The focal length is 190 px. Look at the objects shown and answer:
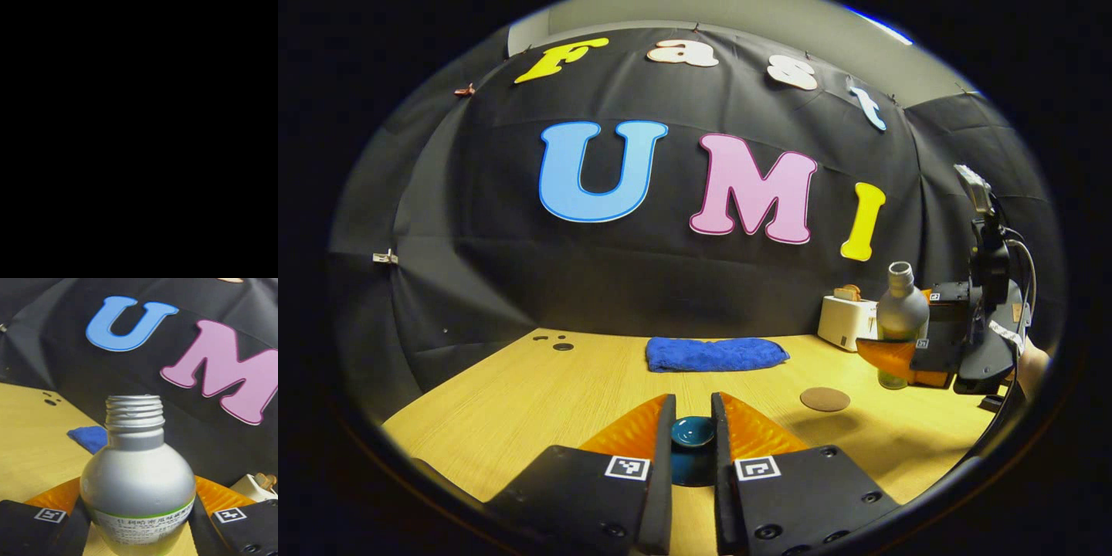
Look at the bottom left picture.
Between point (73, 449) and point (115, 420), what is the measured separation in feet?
1.188

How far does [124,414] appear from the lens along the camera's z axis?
0.090 metres

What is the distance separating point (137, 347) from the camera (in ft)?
2.136

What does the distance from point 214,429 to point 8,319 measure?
1146mm

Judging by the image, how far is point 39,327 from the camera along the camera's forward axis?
2.341 feet

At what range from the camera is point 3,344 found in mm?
733

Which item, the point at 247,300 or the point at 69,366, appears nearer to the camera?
the point at 247,300

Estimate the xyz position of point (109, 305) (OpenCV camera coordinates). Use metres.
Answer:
(-0.123, -0.555, 0.671)

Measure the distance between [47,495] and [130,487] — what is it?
6.1 centimetres

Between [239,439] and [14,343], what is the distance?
3.675ft

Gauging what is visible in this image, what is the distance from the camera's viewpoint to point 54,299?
0.653 metres

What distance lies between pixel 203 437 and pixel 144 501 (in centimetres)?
53.4

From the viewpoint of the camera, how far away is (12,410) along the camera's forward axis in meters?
0.400

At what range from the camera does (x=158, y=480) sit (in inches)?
3.35

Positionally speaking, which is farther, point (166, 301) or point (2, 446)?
point (166, 301)

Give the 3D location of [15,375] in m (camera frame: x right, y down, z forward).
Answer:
(-0.659, -0.261, 0.806)

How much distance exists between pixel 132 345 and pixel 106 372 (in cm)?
15.8

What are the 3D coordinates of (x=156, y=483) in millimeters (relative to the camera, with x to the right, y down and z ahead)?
(8, 36, 84)

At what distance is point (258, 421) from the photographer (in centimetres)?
48.9

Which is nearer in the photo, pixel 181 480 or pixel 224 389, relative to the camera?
pixel 181 480

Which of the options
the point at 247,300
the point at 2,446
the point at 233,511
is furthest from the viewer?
the point at 247,300

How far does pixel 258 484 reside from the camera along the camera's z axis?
0.459 meters

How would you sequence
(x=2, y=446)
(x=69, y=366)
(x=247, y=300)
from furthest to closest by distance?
(x=69, y=366), (x=247, y=300), (x=2, y=446)
